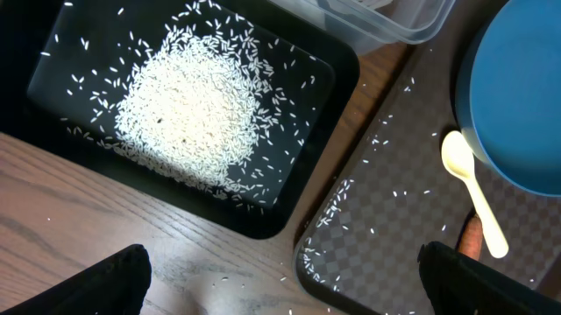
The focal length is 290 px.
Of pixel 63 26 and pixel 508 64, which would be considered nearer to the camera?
pixel 63 26

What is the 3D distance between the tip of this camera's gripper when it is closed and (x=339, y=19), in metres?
0.180

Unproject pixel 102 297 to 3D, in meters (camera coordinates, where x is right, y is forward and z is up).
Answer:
(-0.047, 0.073, -0.036)

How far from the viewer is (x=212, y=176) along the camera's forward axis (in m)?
0.277

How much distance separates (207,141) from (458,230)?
0.285m

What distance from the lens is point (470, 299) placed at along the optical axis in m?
0.069

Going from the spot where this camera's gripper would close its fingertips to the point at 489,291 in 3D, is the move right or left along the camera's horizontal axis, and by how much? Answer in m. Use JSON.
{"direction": "right", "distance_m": 0.048}

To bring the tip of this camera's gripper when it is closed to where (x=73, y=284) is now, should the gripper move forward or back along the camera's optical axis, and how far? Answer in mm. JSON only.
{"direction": "back", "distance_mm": 29}

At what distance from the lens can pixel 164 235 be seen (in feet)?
0.930

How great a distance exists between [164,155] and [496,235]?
1.180 feet

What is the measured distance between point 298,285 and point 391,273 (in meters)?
0.103

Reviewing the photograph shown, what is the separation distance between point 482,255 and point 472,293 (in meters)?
0.318

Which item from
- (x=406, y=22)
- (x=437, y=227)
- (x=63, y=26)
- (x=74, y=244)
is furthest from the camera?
(x=437, y=227)

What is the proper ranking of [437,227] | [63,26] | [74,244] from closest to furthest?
1. [63,26]
2. [74,244]
3. [437,227]

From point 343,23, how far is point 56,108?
261 mm

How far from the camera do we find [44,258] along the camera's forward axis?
0.274 m

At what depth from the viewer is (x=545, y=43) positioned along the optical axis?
29.6cm

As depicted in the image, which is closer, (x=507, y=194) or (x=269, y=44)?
(x=269, y=44)

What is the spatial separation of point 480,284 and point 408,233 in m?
0.261

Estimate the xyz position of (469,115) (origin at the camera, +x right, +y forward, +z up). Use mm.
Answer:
(168, 254, 39)

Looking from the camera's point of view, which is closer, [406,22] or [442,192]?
[406,22]

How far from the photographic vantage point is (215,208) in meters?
0.275

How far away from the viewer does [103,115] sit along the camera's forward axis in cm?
26.0

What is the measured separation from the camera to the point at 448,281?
0.077 m

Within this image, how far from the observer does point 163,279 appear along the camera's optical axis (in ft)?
0.946

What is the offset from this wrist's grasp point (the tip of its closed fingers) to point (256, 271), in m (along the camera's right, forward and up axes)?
(-0.027, 0.202, -0.086)

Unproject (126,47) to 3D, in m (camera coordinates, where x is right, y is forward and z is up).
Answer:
(-0.141, 0.255, 0.100)
